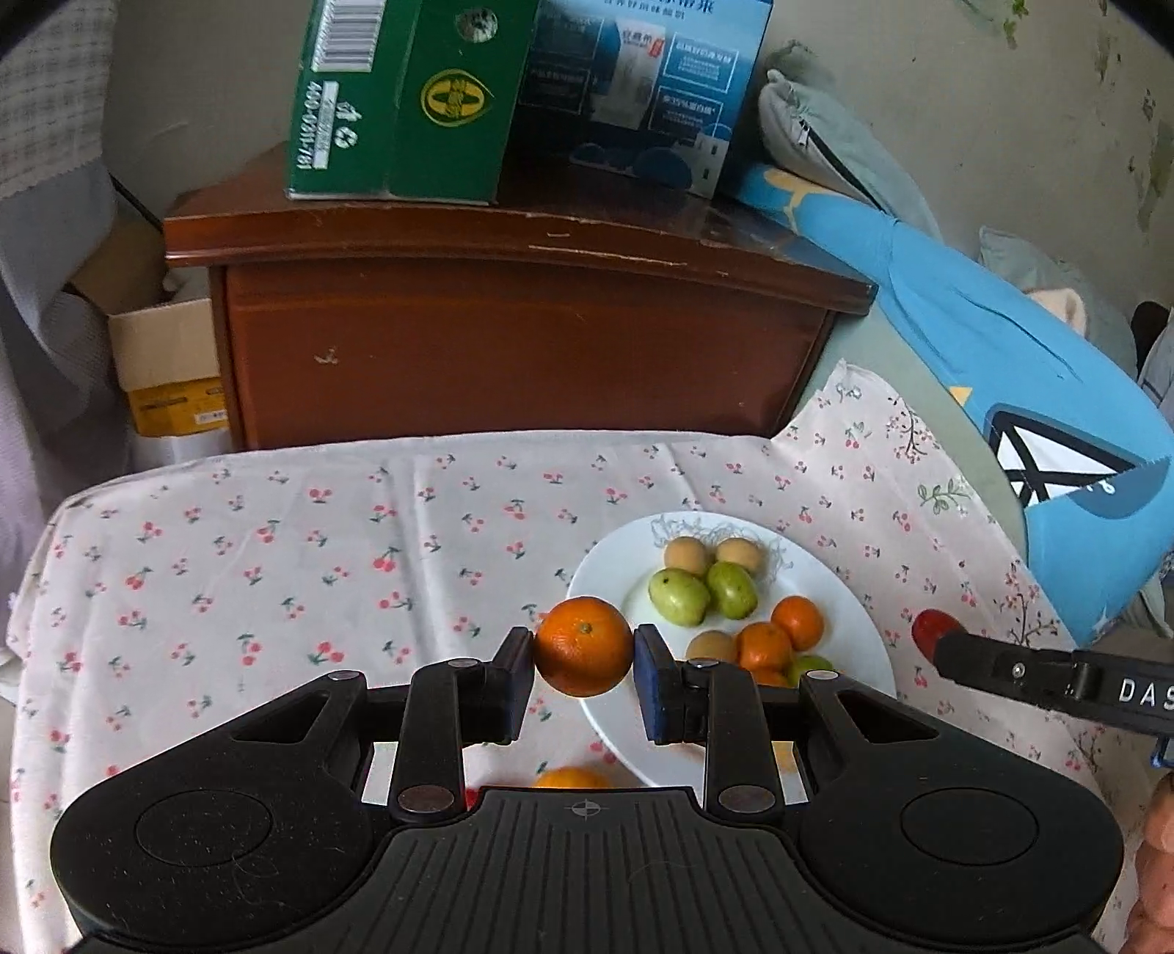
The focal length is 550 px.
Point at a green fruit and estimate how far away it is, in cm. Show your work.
Position in the image: (679, 594)
Opposite edges: (649, 581), (705, 612)
Size in pixels = sqrt((705 - 649)^2 + (612 - 581)^2) = 64 px
Physical size ≈ 3.5 cm
Distance from the camera = focal length * physical size / size in pixels = 550 * 3.5 / 64 = 30.1 cm
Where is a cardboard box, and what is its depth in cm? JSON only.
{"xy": [405, 87], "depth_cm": 19.7}
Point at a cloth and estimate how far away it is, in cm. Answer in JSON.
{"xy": [185, 594], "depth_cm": 23.5}
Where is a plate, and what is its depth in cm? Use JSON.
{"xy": [617, 568], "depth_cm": 31.1}
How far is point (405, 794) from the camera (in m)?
0.061
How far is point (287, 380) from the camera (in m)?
0.297
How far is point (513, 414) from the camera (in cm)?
37.9
